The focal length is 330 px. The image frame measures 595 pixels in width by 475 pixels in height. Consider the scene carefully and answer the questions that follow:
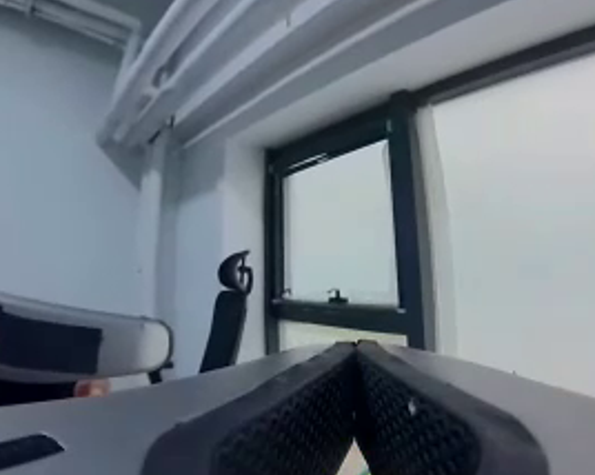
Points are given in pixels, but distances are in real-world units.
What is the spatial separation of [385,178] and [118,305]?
76.57 inches

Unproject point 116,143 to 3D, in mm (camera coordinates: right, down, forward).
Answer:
(-1335, -643, 2288)

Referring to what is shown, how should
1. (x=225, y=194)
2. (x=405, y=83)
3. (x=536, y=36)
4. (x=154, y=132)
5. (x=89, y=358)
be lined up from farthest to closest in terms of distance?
(x=154, y=132)
(x=225, y=194)
(x=405, y=83)
(x=536, y=36)
(x=89, y=358)

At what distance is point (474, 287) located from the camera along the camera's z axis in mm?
1082

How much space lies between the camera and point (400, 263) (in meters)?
1.203

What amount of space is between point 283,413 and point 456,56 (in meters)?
1.200

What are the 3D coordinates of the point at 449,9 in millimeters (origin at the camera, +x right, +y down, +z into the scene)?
(439, -672, 783)

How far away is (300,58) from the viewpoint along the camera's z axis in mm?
1310

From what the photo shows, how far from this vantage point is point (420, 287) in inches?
44.61

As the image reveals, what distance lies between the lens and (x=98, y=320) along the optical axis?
5.39 inches

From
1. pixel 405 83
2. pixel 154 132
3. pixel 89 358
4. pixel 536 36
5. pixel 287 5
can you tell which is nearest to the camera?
pixel 89 358

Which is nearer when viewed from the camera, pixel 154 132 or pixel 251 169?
pixel 251 169

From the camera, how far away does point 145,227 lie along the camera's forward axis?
6.970 feet

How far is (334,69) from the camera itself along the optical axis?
1.155 m

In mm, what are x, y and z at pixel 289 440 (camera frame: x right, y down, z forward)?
(-3, 52, 82)

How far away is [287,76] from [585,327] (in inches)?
58.40

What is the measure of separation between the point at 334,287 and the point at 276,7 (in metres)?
1.196

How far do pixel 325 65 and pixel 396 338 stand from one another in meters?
1.090

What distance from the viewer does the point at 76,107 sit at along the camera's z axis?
2.116 metres

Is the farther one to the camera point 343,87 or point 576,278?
point 343,87

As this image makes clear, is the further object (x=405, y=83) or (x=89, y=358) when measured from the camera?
(x=405, y=83)

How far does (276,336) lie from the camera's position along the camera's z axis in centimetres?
182.9

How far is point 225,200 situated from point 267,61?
0.734 metres
